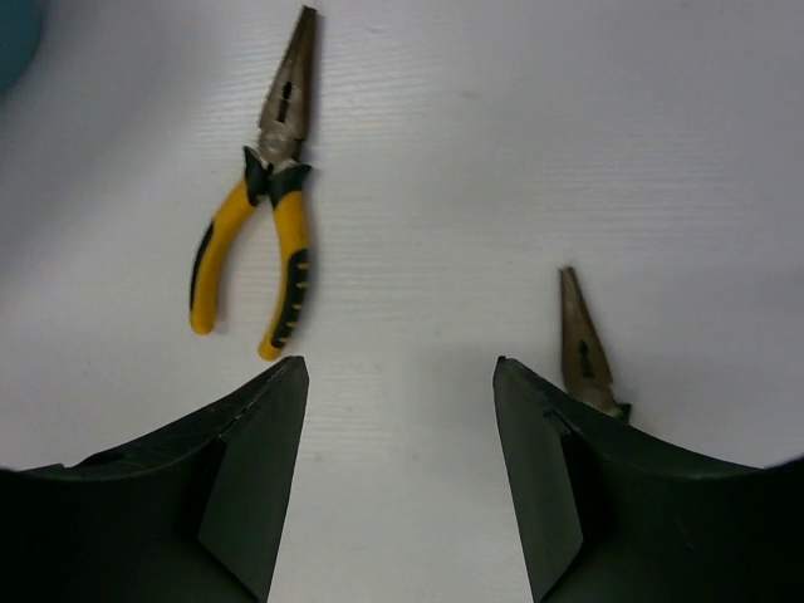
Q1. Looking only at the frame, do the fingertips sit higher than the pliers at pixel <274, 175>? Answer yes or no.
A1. No

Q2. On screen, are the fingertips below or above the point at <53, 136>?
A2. Below

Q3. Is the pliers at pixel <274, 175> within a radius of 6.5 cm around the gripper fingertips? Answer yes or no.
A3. No

